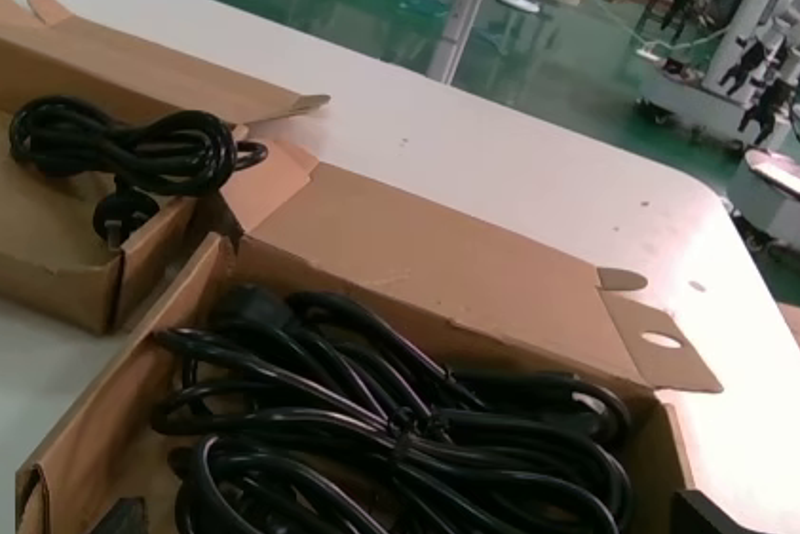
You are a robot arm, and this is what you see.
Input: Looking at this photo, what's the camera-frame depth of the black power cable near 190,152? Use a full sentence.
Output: The camera sees the black power cable near 190,152 at a depth of 39.1 centimeters.
